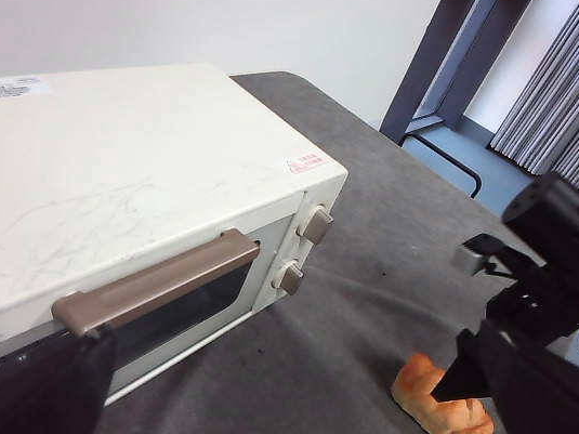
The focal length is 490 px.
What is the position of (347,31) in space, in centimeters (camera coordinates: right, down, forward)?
(15.2, -48.1, 127.9)

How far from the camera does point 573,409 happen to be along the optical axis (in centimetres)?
8.2

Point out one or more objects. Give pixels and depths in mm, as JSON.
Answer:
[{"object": "bread", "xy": [439, 407], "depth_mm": 489}]

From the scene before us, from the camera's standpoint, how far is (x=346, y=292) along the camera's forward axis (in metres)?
0.639

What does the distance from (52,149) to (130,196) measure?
0.065 meters

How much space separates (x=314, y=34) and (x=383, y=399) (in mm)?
913

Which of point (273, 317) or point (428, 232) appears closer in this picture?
point (273, 317)

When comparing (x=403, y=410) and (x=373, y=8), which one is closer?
(x=403, y=410)

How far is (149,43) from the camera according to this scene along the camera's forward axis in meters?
0.852

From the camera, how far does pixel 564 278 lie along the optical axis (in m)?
0.388

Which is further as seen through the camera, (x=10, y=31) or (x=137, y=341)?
(x=10, y=31)

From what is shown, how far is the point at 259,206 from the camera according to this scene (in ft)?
1.197

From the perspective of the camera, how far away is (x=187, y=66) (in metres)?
0.511

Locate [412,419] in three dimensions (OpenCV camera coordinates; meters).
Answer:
(0.131, 0.215, 0.520)

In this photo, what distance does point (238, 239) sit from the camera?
0.346 meters

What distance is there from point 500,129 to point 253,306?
131.86 inches

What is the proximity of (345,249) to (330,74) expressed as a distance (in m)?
0.774

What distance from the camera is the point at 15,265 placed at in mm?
255
